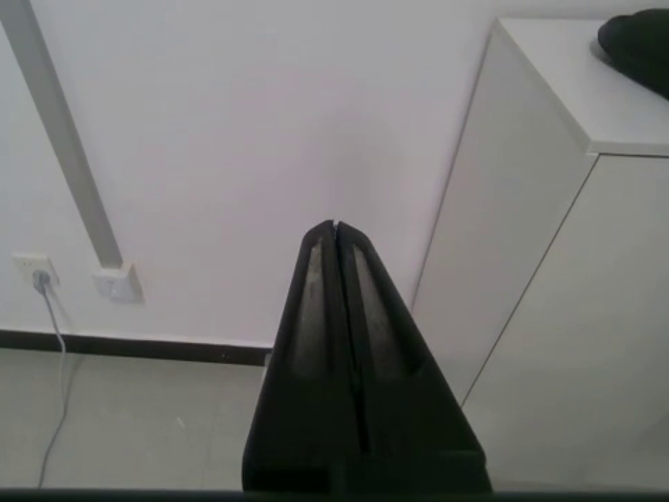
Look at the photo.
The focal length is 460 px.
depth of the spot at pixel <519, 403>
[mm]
The spot at pixel <519, 403> sits about 642 millimetres away.
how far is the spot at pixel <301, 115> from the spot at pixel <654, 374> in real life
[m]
Just about 0.569 metres.
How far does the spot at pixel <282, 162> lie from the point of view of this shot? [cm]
Its depth is about 73.0 centimetres.
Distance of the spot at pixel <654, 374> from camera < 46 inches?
yes
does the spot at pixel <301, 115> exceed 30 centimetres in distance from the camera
yes
